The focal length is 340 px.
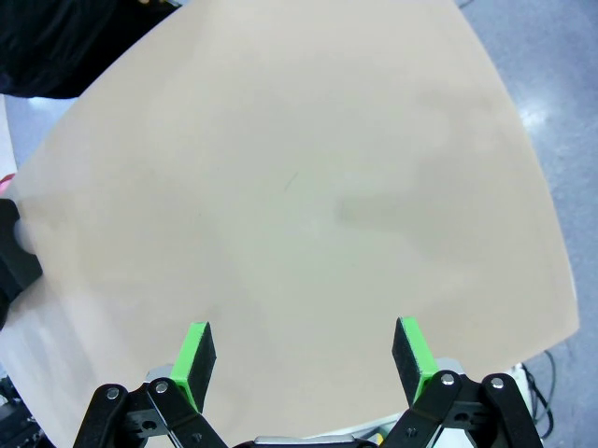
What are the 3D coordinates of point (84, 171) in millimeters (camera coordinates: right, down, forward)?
(-317, -87, 427)

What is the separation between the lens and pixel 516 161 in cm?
30.7

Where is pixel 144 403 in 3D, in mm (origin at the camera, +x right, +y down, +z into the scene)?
(-46, 52, 84)

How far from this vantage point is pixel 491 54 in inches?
39.73

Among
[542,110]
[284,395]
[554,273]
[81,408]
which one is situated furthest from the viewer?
[542,110]

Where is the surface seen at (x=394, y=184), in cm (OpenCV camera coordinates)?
(10.0, -4.7, 34.1)

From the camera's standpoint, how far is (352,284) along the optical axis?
1.209 feet

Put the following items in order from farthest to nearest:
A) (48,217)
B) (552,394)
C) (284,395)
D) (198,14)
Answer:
1. (552,394)
2. (48,217)
3. (284,395)
4. (198,14)

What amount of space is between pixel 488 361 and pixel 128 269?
1.609ft

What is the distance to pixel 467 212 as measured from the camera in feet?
1.078

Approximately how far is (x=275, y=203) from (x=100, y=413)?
312mm

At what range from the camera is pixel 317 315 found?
15.08 inches

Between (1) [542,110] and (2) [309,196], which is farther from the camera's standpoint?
(1) [542,110]

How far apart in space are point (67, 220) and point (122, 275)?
0.459ft

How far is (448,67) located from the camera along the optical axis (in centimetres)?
30.7

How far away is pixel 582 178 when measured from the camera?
3.251 ft

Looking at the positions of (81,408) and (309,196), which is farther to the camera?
(81,408)

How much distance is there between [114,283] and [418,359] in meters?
0.465

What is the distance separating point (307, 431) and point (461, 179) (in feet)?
1.250

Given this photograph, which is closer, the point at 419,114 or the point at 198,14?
the point at 419,114

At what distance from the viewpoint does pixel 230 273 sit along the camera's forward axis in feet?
1.307

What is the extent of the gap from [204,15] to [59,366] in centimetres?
68.2

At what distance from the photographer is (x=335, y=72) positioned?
0.335 metres
